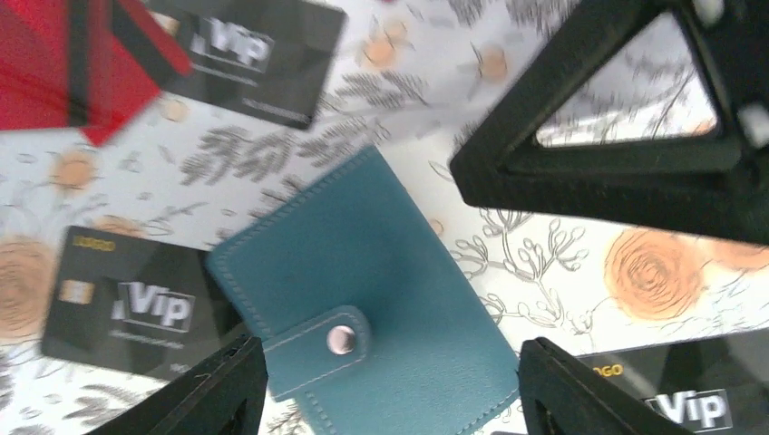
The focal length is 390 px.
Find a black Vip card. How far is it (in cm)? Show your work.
Position in the image: (142, 316)
Edge pixels: (136, 373), (162, 243)
Size in pixels = √((162 − 136)² + (373 − 243)²) = 133 px
True size ≈ 5.3 cm
Depth = focal length × true size / size in pixels = 390 × 5.3 / 133 = 15.5 cm
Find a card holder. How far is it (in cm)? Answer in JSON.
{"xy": [345, 285], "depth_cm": 13.9}
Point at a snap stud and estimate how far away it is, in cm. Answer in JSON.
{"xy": [340, 340], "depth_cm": 13.2}
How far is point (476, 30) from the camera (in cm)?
16.2
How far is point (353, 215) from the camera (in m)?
0.140
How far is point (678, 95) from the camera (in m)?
0.159
